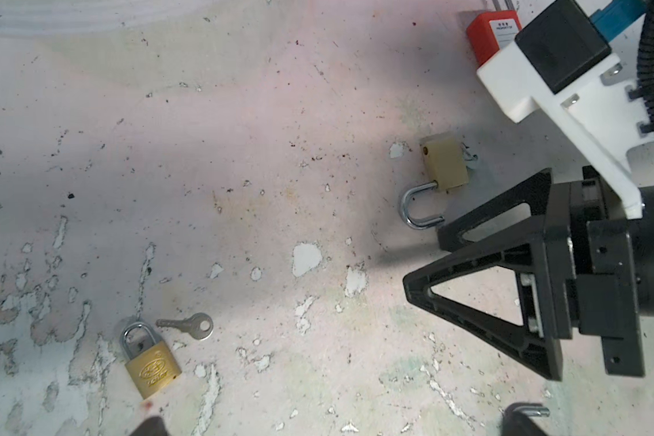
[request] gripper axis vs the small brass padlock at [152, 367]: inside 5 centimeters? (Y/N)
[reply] N.
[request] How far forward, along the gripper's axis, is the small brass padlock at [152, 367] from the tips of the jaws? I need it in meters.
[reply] 0.084 meters.
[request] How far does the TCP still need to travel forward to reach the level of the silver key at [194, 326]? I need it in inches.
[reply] 4.2 inches.
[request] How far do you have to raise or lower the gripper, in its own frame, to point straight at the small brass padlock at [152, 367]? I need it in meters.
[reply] 0.070 meters down.
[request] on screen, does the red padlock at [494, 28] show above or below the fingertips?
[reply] Above.
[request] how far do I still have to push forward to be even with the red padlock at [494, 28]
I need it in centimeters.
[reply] 27.5 centimeters.
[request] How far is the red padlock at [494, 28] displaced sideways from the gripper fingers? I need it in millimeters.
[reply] 135 millimeters to the right.
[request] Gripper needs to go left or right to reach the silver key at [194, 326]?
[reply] Left.
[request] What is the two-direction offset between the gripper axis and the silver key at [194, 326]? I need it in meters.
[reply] 0.074 meters to the left, then 0.064 meters down.
